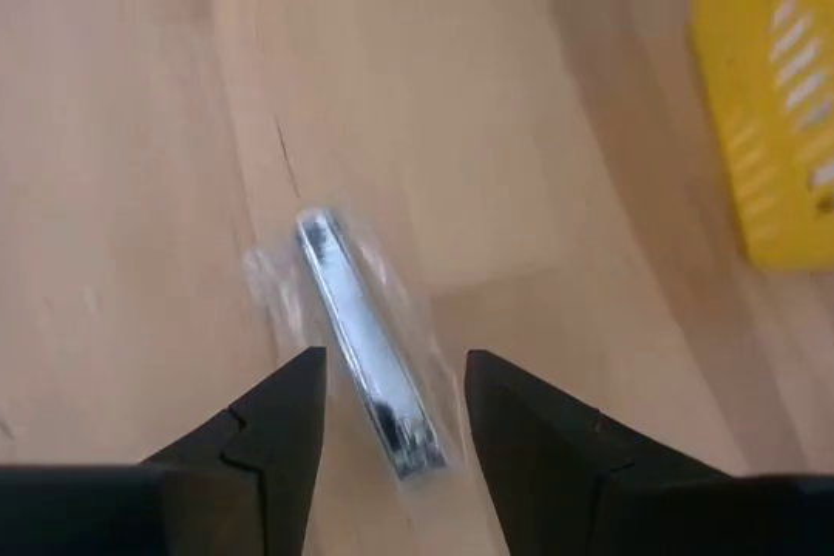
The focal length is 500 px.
**Question:** what's the forward distance to the yellow bin located at (776,45) from the fingertips along the gripper's pointing direction
1. 4.5 cm
2. 7.8 cm
**Answer:** 1

**Question:** Which way in the onboard image, up or down, gets the tool pointing at the yellow bin located at (776,45)?
1. down
2. up
**Answer:** 2

**Question:** How far laterally do the gripper fingers have to travel to be aligned with the yellow bin located at (776,45)?
1. left 9.6 cm
2. right 9.6 cm
**Answer:** 2

